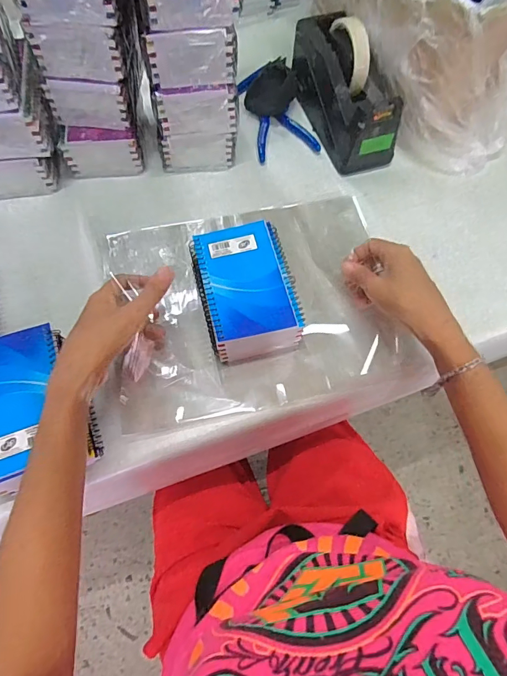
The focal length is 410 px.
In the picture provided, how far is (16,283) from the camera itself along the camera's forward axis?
47.5cm

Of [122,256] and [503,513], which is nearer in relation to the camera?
[503,513]

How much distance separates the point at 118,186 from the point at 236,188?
0.15 metres

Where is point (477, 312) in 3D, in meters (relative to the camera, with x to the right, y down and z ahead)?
(0.260, -0.029, 0.472)

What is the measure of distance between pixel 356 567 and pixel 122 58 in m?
0.54

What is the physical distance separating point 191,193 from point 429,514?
101.6 centimetres

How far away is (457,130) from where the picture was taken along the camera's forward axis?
52.8 cm

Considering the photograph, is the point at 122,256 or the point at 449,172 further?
the point at 449,172

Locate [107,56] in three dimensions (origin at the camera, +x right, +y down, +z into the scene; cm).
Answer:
(-15.3, -29.5, 42.6)

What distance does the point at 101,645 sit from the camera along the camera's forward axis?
0.98 metres

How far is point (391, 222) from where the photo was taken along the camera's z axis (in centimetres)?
52.2

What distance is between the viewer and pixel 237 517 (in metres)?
0.56

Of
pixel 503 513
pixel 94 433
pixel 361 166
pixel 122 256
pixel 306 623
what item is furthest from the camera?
pixel 361 166

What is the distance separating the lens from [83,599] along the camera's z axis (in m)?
1.02

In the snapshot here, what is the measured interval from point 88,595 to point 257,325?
993 mm

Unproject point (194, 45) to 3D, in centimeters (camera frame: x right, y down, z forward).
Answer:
(-6.0, -29.7, 41.4)

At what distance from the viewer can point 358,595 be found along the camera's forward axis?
26.7cm

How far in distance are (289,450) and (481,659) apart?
42.4 centimetres

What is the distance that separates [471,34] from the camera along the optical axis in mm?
434

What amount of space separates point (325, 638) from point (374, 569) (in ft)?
0.31

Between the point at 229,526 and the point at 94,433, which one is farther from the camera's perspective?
the point at 229,526

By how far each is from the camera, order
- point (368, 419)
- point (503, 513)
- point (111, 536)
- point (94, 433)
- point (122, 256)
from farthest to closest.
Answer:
1. point (368, 419)
2. point (111, 536)
3. point (122, 256)
4. point (94, 433)
5. point (503, 513)

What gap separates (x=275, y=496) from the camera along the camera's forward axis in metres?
0.59
